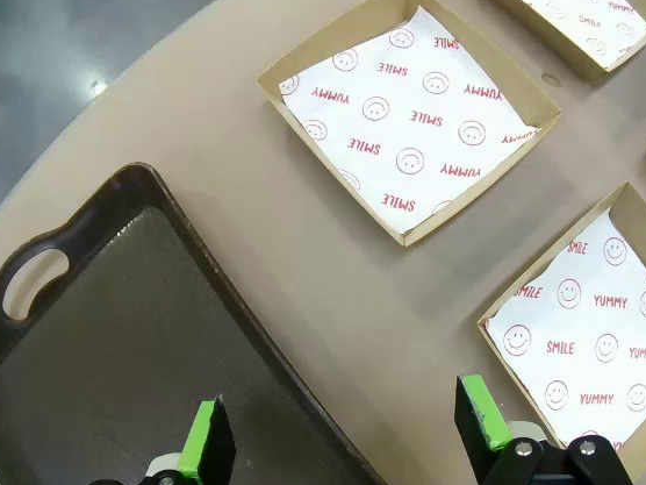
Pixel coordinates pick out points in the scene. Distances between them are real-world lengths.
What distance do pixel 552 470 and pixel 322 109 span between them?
24.4 cm

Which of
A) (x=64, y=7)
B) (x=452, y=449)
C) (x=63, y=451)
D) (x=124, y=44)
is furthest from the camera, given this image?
(x=64, y=7)

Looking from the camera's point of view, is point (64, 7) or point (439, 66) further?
point (64, 7)

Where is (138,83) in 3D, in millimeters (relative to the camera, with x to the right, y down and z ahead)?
(-152, -132, 307)

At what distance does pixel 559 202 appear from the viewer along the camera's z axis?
23.6cm

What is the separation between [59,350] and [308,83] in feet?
0.881

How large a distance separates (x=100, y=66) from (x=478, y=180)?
134.9cm

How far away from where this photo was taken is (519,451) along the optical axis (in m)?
0.083

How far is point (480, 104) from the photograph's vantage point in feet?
0.834

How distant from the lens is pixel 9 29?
4.479ft

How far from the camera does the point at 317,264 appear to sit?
252 mm

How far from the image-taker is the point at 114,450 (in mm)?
246

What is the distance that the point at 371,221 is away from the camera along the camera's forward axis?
0.828ft

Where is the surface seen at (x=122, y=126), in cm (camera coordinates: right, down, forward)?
(-15.9, -9.3, 30.0)

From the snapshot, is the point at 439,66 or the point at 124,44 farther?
the point at 124,44

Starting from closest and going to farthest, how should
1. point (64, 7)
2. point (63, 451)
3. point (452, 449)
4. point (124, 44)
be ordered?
point (452, 449), point (63, 451), point (124, 44), point (64, 7)

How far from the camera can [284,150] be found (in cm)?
27.1

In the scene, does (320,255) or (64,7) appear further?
(64,7)

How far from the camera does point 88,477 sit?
0.245 metres

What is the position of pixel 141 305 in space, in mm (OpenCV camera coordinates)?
(-123, 41, 264)

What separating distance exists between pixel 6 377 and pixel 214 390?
0.209 meters

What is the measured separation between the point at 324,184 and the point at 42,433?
29.3cm

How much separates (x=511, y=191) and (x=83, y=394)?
32.6 cm
